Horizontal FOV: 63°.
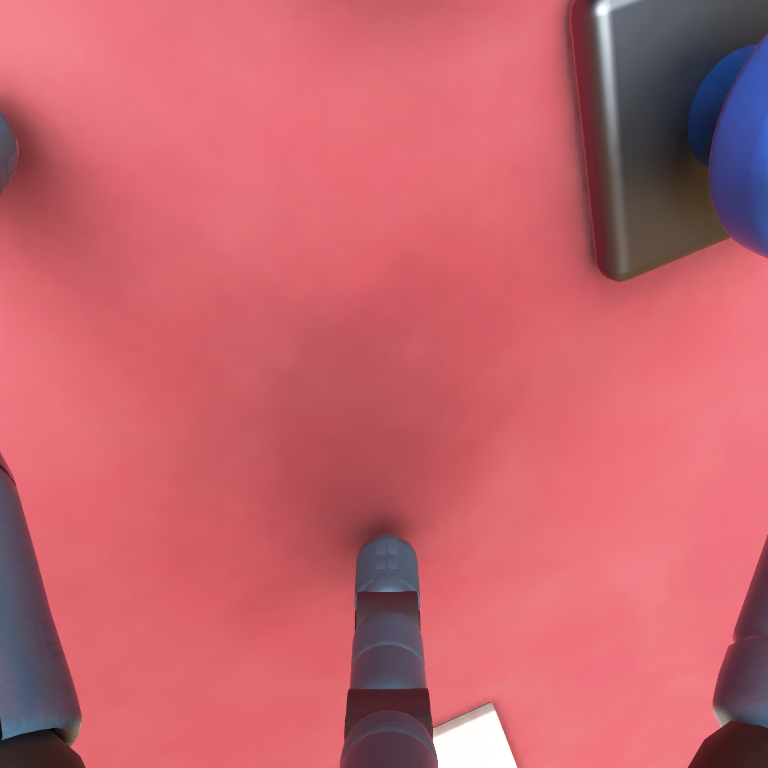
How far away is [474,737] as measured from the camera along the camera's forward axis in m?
0.266

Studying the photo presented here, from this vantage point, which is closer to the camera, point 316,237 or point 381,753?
point 381,753

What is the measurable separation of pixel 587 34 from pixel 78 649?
211mm

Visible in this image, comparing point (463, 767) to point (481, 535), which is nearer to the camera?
point (481, 535)

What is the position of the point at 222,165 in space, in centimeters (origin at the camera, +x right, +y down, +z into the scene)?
(-3.4, -4.6, 13.1)

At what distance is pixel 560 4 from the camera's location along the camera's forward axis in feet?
0.435

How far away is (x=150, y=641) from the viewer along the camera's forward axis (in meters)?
0.195

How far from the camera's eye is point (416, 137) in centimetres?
13.9

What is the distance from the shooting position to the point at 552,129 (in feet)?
0.479

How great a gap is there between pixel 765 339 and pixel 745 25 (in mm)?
100

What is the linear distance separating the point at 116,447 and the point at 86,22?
0.094 metres

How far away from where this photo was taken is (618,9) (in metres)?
0.125

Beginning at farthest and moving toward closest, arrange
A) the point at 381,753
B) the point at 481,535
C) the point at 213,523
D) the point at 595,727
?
the point at 595,727, the point at 481,535, the point at 213,523, the point at 381,753

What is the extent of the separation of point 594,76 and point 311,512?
0.133m

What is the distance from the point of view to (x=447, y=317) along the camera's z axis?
16.4 cm

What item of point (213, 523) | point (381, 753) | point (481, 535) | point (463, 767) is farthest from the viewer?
point (463, 767)

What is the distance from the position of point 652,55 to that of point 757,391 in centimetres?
12.7

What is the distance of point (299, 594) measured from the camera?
202mm

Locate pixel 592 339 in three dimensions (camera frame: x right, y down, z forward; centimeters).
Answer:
(6.0, -1.3, 18.0)

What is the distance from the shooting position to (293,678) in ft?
0.731

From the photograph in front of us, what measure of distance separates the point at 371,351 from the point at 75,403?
73 millimetres

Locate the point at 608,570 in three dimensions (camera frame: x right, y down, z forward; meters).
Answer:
(0.086, 0.071, 0.239)

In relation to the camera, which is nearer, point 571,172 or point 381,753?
point 381,753
